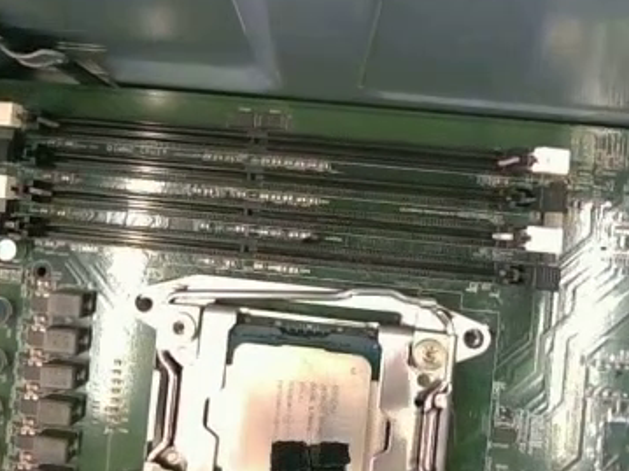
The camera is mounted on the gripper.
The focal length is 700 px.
The depth of the surface at column 34, row 373 is 0.200 metres.
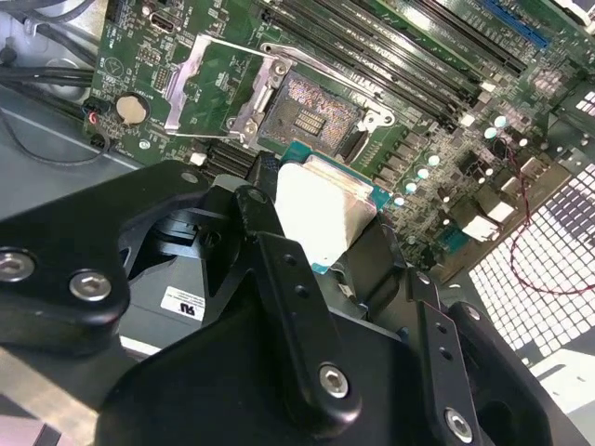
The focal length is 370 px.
The depth of the surface at column 78, row 176 is 0.244 metres.
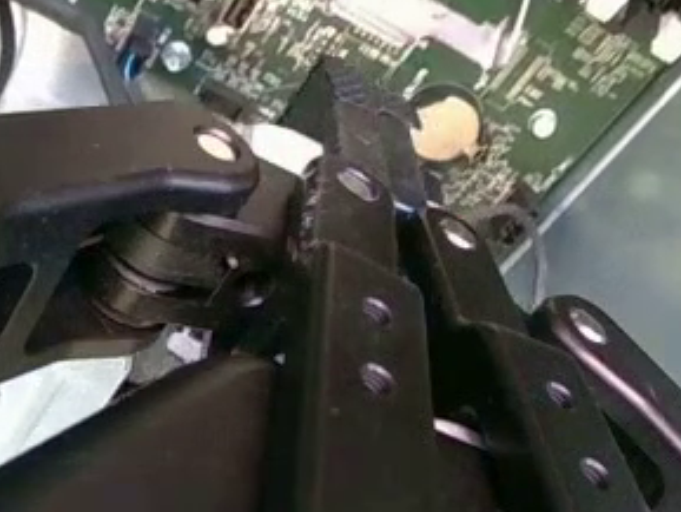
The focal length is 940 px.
The depth of the surface at column 159, row 119 is 0.112 metres.
